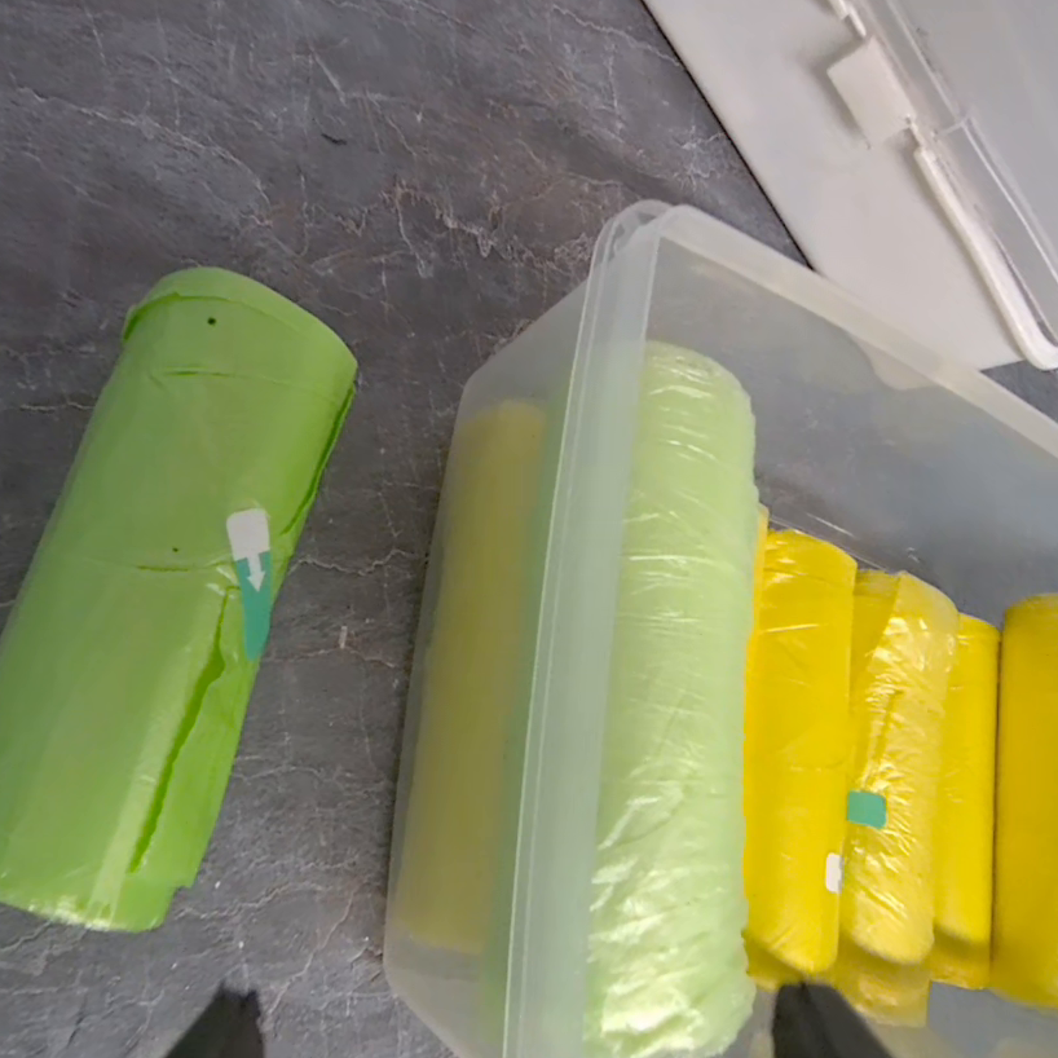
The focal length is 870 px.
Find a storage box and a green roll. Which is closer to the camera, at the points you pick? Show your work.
Storage box: at (907, 462), depth ≈ 30.9 cm
Green roll: at (88, 768), depth ≈ 15.9 cm
Comparison: 15.9 < 30.9
Closer to the camera: green roll
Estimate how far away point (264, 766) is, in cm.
22.2
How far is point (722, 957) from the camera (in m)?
0.17
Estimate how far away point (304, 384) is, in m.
0.19
